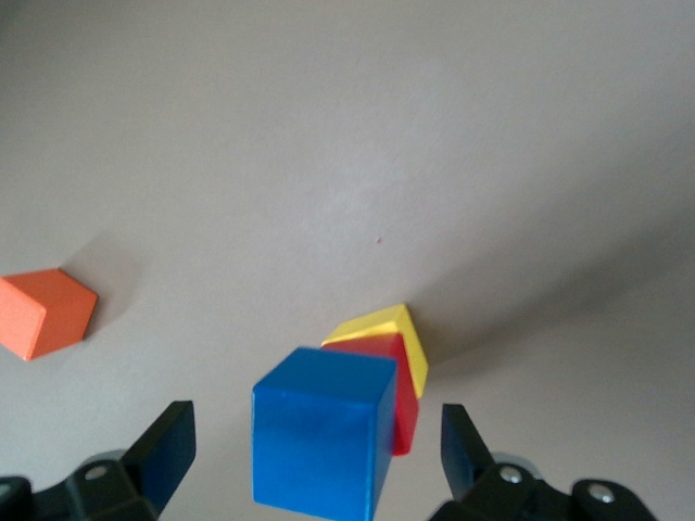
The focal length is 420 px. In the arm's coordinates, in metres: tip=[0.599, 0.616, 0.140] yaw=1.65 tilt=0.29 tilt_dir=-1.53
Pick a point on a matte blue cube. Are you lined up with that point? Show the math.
Matte blue cube: pixel (323, 439)
Where the gripper would land: (322, 415)
Error right in the picture ≈ 0.006 m
Error up in the picture ≈ -0.001 m
Picture right, in the arm's axes = (cos(yaw), sin(yaw)) = (cos(1.65), sin(1.65)) = (-0.079, 0.997)
Picture up, in the arm's axes = (-sin(yaw), cos(yaw)) = (-0.997, -0.079)
Move = error right * picture right + error up * picture up = 0.006 * (-0.079, 0.997) + (-0.001) * (-0.997, -0.079) = (0.001, 0.006) m
New position = tip + move = (0.599, 0.616) + (0.001, 0.006) = (0.600, 0.622) m
Length of the move = sqrt(0.001^2 + 0.006^2) = 0.006 m
Lined up (within 0.02 m)? 0.006 < 0.02, so yes
